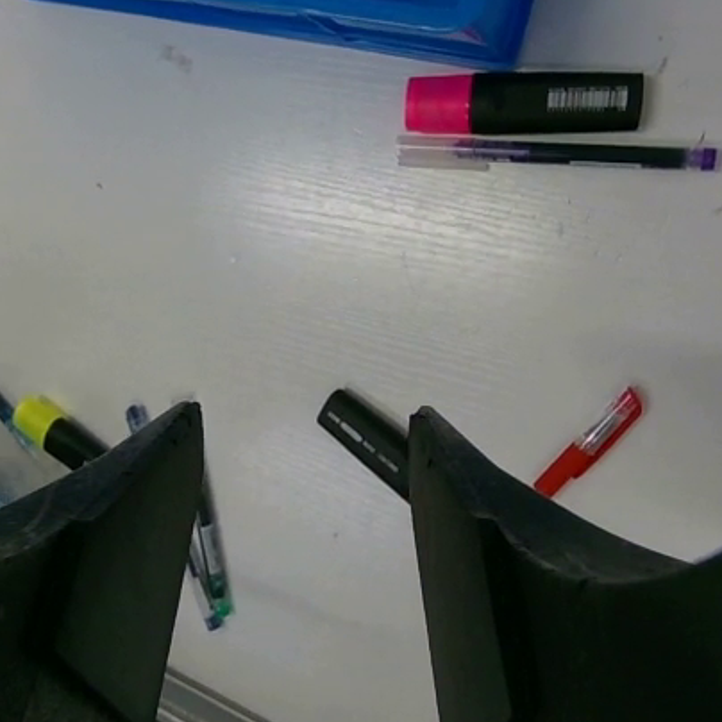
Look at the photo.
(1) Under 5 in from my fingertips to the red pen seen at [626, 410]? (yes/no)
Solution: no
